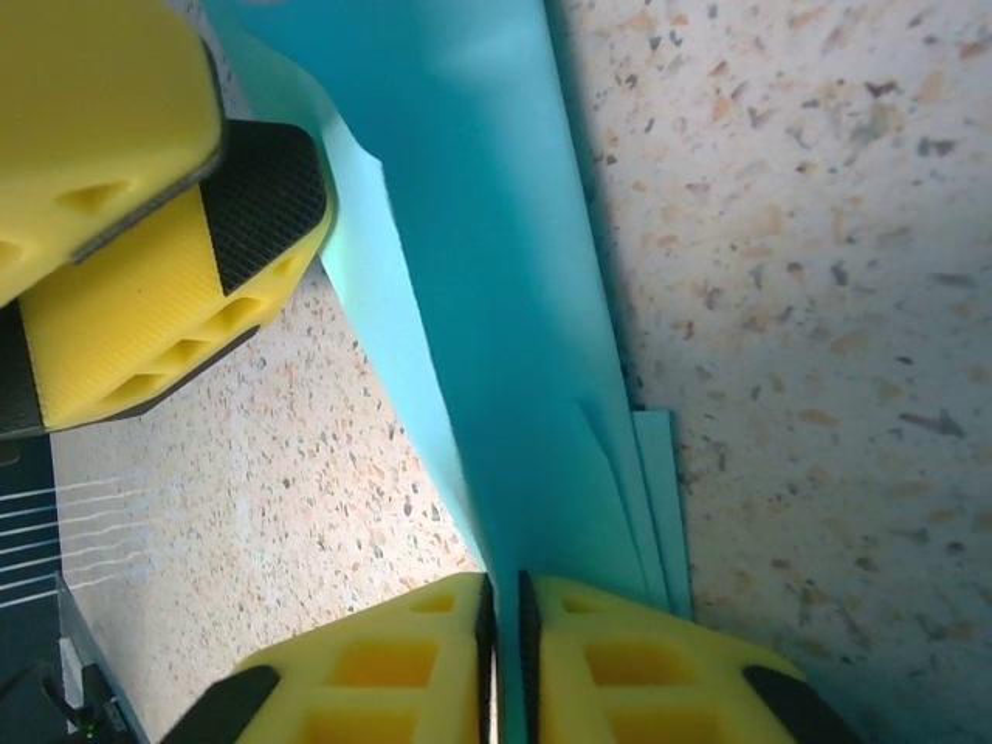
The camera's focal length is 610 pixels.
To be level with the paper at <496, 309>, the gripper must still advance 1.8 cm.
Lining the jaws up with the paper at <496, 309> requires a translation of 0.2 cm left and 4.1 cm up.
